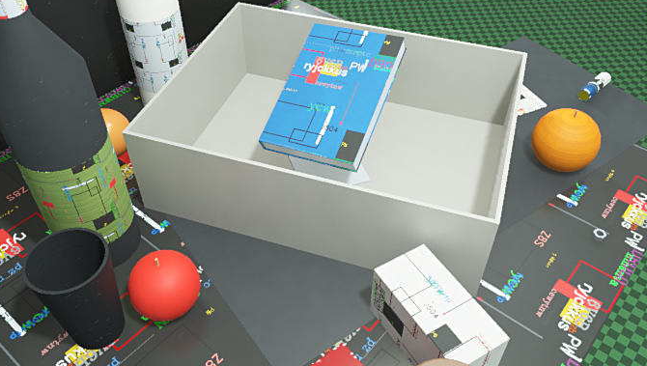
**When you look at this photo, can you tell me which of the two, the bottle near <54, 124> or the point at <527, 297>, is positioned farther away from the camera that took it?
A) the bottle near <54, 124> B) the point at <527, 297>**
B)

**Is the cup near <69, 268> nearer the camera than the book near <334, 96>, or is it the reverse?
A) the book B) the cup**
B)

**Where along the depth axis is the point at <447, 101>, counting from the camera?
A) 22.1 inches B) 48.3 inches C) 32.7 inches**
C)

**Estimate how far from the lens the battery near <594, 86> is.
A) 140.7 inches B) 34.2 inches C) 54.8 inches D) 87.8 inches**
B)

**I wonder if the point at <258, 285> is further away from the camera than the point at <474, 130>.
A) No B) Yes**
A)

